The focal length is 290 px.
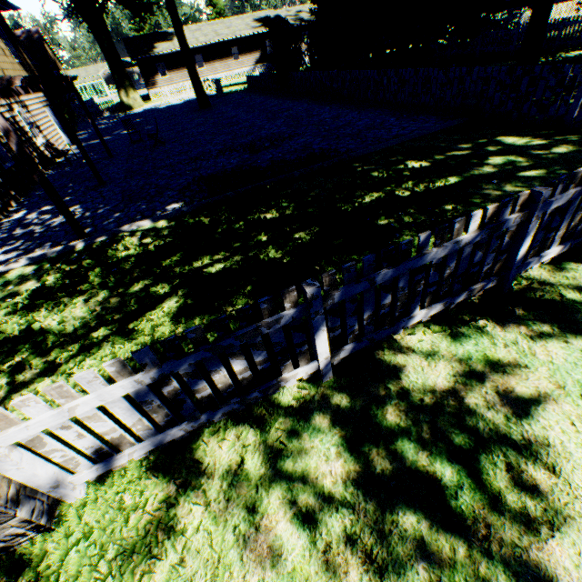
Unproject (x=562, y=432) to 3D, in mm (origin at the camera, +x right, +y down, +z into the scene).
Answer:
(2226, 1160, 2387)

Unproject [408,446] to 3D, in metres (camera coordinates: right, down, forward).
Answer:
(1.01, 1.34, 2.50)

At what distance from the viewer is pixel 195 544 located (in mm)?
2238

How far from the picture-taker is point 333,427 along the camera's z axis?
8.93ft

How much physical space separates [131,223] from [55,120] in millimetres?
17840

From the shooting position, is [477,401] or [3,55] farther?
[3,55]

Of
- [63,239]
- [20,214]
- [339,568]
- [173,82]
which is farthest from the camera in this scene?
[173,82]

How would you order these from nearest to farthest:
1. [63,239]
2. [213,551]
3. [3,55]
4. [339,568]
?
1. [339,568]
2. [213,551]
3. [63,239]
4. [3,55]

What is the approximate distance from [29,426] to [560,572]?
359cm

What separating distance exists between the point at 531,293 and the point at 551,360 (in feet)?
3.30

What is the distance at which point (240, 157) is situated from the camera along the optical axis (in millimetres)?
10273

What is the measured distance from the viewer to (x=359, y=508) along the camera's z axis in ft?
7.32

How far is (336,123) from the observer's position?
38.6 feet

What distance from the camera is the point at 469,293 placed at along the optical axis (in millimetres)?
3363

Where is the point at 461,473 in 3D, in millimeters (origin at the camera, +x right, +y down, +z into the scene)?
(1344, 1437, 2293)

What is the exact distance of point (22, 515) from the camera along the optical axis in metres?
2.22

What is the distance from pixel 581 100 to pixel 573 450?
857 centimetres

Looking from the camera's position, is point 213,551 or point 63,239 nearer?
point 213,551

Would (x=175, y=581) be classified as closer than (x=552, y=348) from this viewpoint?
Yes

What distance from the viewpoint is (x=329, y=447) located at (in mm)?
2596

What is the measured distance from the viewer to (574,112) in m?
6.93

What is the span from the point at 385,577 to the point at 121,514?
6.88ft

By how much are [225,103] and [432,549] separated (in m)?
27.5
